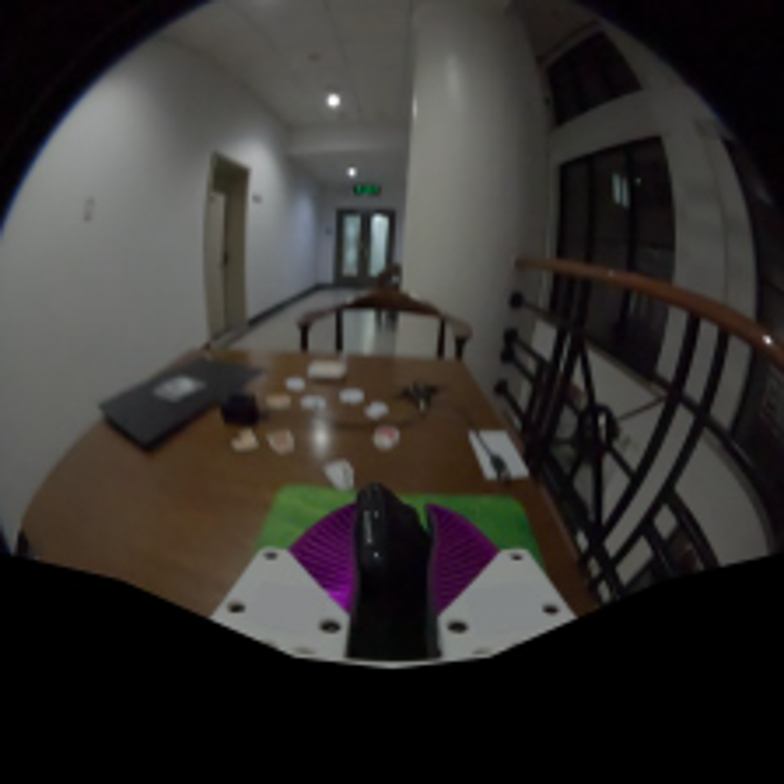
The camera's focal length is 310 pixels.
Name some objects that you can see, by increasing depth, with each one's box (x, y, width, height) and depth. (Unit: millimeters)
1. small white object: [210, 550, 140, 112], 68 mm
2. green cloth: [256, 483, 286, 84], 279 mm
3. small white object: [326, 458, 28, 32], 336 mm
4. small white object: [231, 430, 28, 22], 370 mm
5. black laptop: [102, 357, 157, 91], 380 mm
6. small white object: [266, 430, 28, 25], 381 mm
7. small black box: [220, 392, 42, 35], 403 mm
8. small white object: [374, 427, 25, 25], 408 mm
9. small white object: [469, 430, 59, 50], 413 mm
10. small white object: [154, 374, 49, 28], 467 mm
11. small white object: [364, 402, 24, 18], 476 mm
12. small white object: [340, 388, 24, 18], 514 mm
13. small white object: [308, 360, 38, 22], 567 mm
14. wooden chair: [298, 290, 174, 70], 1305 mm

